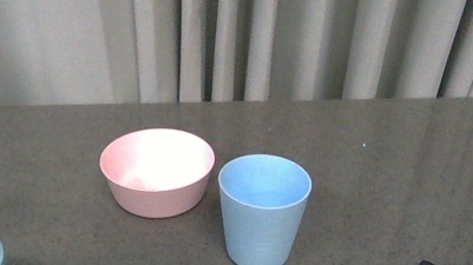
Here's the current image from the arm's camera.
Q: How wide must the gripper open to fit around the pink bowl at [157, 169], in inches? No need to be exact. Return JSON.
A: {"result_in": 4}
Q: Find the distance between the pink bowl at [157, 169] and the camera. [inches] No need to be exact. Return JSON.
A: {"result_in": 22}
